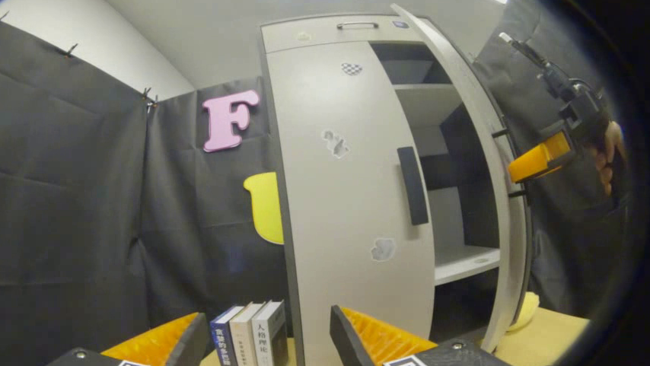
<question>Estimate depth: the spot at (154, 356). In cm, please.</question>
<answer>6.2 cm</answer>
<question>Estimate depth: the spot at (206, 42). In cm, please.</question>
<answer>176.7 cm</answer>
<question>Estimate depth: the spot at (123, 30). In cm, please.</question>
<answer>104.8 cm</answer>
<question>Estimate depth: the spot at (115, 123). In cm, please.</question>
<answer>76.5 cm</answer>
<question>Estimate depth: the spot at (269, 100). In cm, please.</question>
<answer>51.6 cm</answer>
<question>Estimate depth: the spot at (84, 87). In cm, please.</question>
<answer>56.1 cm</answer>
